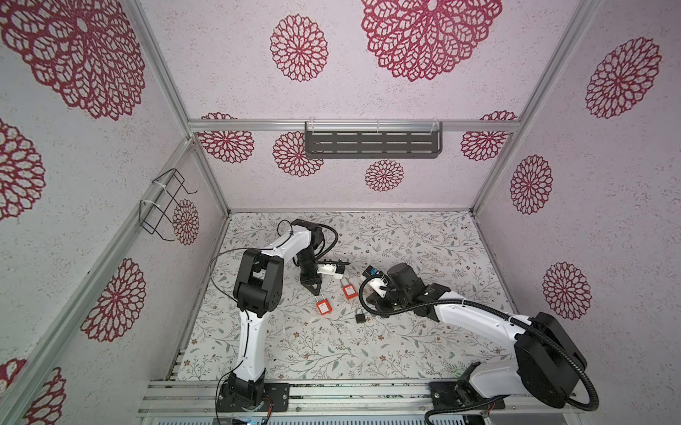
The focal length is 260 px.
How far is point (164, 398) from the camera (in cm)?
76.8
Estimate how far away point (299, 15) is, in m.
0.717
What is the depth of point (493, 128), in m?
0.959
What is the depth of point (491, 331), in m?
0.500
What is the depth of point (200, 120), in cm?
92.9
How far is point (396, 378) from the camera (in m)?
0.799
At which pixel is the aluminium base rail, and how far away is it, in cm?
(407, 397), 77.0 cm
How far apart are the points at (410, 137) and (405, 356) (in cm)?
74.5
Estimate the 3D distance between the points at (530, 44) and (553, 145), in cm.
30.6
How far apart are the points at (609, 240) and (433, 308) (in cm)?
50.1
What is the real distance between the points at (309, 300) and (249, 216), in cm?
51.8
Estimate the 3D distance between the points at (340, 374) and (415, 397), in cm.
22.9
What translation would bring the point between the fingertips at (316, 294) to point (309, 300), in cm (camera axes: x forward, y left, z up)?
3.2, 2.6, -3.0
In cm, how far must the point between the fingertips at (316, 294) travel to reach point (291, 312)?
10.9
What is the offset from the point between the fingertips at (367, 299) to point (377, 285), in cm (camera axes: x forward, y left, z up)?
-9.3, -1.9, 6.5
